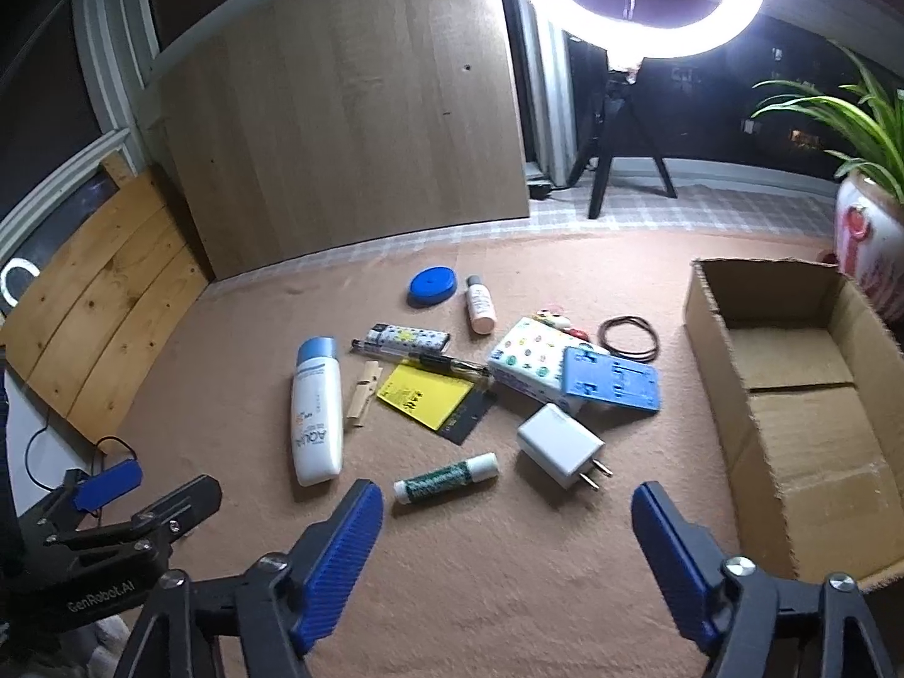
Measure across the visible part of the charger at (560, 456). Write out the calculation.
Physical span: about 3.7 cm
Endpoints: (546, 472), (586, 428)
Span in pixels = sqrt((586 - 546)^2 + (472 - 428)^2) = 59 px
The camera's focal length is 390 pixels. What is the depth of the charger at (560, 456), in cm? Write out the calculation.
Depth = focal length * physical span / span in pixels = 390 * 3.7 / 59 = 24.5 cm
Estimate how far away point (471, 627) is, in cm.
19.4
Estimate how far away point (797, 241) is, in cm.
38.1
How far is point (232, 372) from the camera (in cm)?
37.0
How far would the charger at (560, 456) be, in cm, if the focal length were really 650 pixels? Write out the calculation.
Depth = focal length * physical span / span in pixels = 650 * 3.7 / 59 = 40.8 cm
